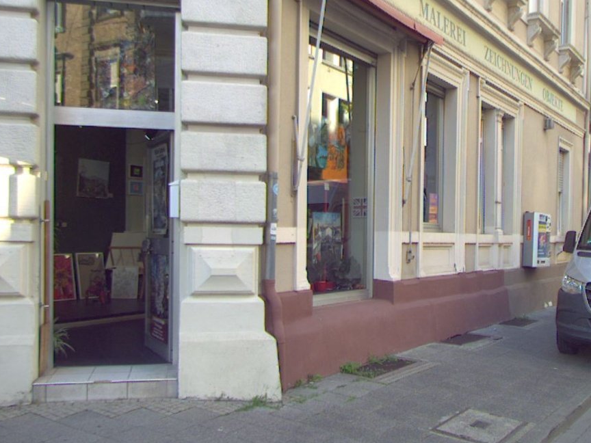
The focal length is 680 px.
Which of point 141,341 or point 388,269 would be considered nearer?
point 141,341

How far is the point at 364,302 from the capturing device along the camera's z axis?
7.84 m

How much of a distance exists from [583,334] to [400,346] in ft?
7.21

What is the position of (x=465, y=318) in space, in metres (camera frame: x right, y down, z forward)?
(2.52, 1.38, 9.85)

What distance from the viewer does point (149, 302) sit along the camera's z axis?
7.29 m

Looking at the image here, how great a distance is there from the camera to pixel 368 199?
27.9 ft

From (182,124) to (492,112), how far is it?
23.6ft

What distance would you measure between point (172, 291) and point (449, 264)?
16.5ft

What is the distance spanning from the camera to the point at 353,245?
347 inches

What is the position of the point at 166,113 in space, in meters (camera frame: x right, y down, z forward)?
(-1.16, -0.94, 6.32)

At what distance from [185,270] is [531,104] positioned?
30.4 ft

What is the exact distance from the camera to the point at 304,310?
22.0ft

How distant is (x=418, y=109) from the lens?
8749mm

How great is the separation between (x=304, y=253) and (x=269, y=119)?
4.49 ft

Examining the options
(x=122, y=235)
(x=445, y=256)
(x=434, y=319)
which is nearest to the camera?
(x=434, y=319)

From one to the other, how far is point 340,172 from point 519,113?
220 inches

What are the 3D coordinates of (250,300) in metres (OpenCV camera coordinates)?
(-0.39, 0.68, 6.02)

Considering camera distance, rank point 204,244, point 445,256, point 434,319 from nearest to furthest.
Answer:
1. point 204,244
2. point 434,319
3. point 445,256

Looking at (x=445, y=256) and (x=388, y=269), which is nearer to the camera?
(x=388, y=269)

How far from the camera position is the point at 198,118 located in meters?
5.96

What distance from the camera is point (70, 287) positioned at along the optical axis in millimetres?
11170

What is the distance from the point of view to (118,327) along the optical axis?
27.6 feet

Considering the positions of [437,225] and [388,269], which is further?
[437,225]
